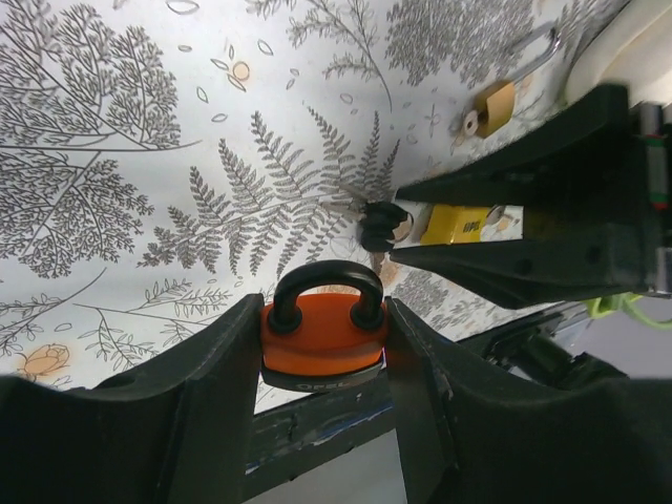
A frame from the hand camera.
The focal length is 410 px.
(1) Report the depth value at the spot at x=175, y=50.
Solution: Depth: 0.154 metres.
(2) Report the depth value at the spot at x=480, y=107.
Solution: Depth: 0.260 metres.
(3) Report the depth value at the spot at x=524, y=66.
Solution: Depth: 0.273 metres.
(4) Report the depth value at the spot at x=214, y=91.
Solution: Depth: 0.170 metres.
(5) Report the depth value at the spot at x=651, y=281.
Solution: Depth: 0.147 metres.
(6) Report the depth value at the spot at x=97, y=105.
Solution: Depth: 0.149 metres.
